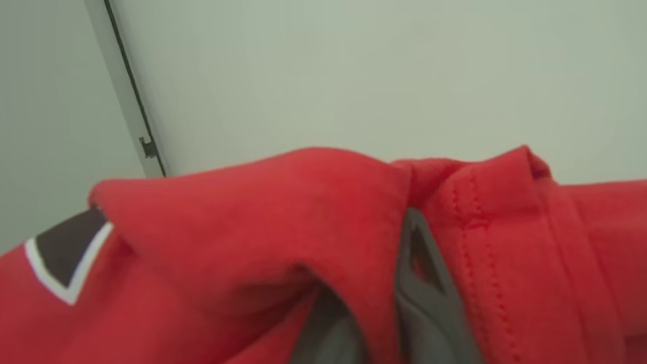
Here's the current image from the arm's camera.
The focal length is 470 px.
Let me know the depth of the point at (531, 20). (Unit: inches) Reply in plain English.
From the lens, the point at (531, 20) is about 16.1 inches away.
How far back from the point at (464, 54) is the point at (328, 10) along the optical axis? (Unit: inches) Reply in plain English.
From the viewpoint, the point at (328, 10) is farther than the point at (464, 54) by approximately 3.3 inches.
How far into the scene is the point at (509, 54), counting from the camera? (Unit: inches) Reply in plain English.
In camera coordinates, the point at (509, 54) has a depth of 17.0 inches.
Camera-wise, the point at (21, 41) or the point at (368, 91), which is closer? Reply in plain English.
When the point at (21, 41) and the point at (368, 91) are compared by distance to the camera, the closer is the point at (368, 91).
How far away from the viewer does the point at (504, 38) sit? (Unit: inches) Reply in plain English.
The distance between the lens and the point at (504, 38) is 17.0 inches.
